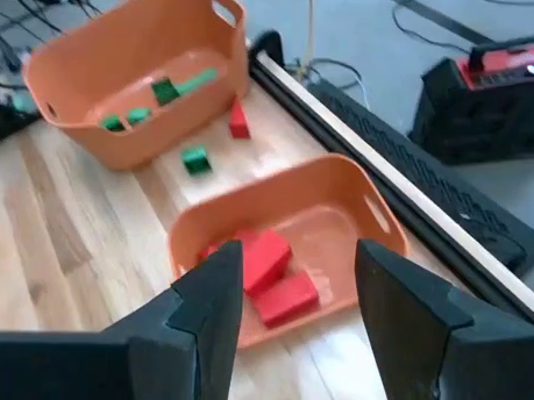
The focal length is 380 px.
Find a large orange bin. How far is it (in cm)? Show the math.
Pixel: (92, 62)
Edge pixels: (114, 8), (184, 139)
Size in the image = √((184 − 114)² + (139 − 8)²) = 149 px
Actual size ≈ 21.1 cm
Depth = focal length × actual size ÷ size in the image = 380 × 21.1 ÷ 149 = 53.8 cm
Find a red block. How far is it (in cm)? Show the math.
Pixel: (239, 122)
Edge pixels: (233, 102), (241, 138)
Size in the image = √((241 − 233)² + (138 − 102)²) = 37 px
Actual size ≈ 5.2 cm
Depth = focal length × actual size ÷ size in the image = 380 × 5.2 ÷ 37 = 53.4 cm
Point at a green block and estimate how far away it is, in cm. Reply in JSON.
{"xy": [193, 159], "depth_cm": 48.7}
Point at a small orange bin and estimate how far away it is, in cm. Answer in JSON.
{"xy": [371, 214], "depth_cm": 37.9}
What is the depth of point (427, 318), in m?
0.068
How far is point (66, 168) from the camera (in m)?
0.545
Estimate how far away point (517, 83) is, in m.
1.065
